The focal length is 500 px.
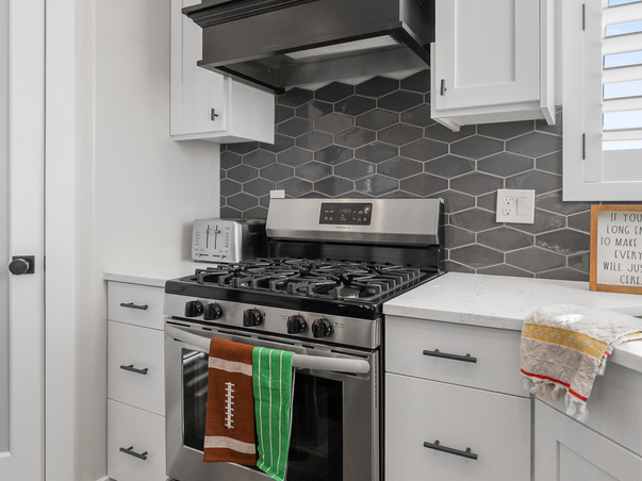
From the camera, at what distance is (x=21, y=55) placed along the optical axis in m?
1.88

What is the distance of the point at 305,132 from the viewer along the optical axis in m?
2.33

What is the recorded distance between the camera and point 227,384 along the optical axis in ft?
5.17

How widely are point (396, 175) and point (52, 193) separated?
1.38 m

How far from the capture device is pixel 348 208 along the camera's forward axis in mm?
2118

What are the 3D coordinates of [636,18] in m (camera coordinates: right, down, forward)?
(1.03, -0.72, 1.54)

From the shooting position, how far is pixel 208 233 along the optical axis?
229cm

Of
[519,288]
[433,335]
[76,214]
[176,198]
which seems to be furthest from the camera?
[176,198]

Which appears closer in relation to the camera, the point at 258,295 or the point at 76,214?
the point at 258,295

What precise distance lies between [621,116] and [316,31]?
1.08 m

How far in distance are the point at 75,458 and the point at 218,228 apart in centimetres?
105

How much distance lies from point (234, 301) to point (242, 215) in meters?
1.00

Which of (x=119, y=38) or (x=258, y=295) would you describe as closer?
(x=258, y=295)

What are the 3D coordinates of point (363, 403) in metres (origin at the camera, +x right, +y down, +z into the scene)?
(0.12, 0.45, 1.43)

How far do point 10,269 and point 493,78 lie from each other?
1.89 meters

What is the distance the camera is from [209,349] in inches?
64.2

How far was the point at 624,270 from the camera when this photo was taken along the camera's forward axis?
1537 millimetres

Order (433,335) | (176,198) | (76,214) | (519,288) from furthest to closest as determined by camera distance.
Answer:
(176,198) → (76,214) → (519,288) → (433,335)

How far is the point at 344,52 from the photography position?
6.50 ft

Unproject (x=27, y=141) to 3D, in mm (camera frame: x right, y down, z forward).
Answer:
(-1125, -387, 1906)

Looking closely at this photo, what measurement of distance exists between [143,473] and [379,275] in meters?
1.21

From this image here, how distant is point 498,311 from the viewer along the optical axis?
1.31 metres
